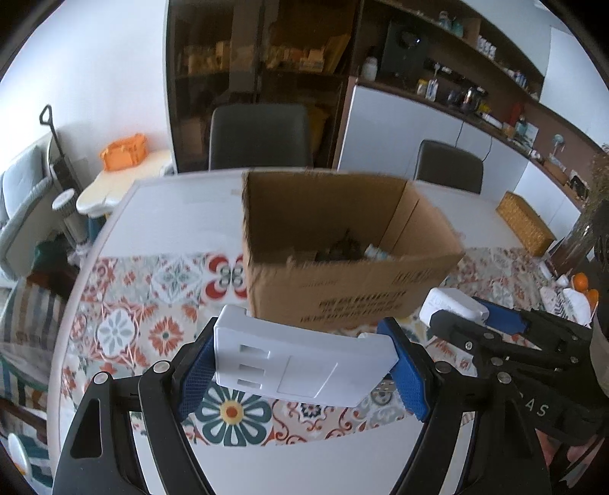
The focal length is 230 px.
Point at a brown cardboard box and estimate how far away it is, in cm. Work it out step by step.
Location: (295, 212)
Edge pixels: (353, 174), (353, 326)
Size in pixels = 326 - 174 = 152 px
Real size ≈ 20.0 cm
Distance = focal length × real size / size in pixels = 230 × 20.0 / 152 = 30.3 cm
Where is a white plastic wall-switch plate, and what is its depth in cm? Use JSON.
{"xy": [263, 358], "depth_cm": 9.0}
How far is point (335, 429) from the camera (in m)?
0.217
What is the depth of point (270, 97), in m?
0.928
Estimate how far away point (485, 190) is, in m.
1.214
